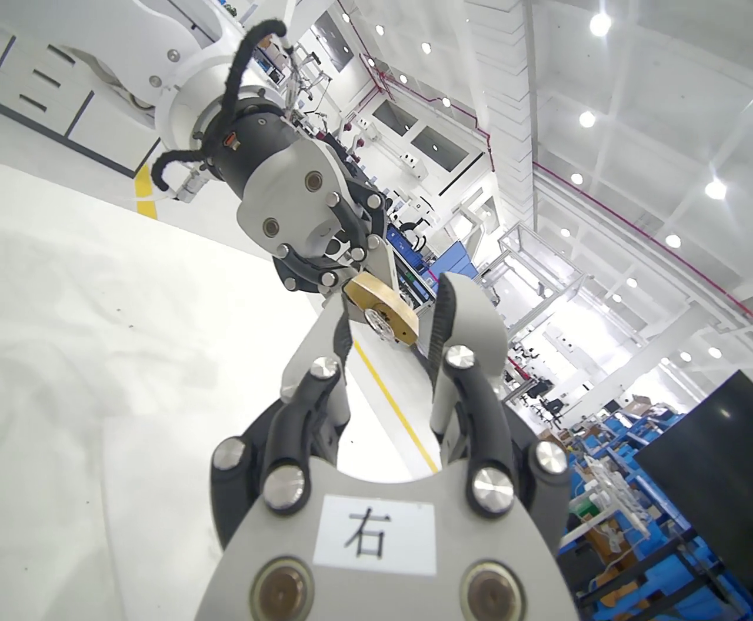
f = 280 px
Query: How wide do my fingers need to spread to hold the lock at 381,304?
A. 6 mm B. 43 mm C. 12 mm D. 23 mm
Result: D.
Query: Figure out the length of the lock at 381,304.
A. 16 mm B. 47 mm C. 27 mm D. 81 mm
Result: B.
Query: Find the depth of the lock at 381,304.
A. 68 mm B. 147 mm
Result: B.
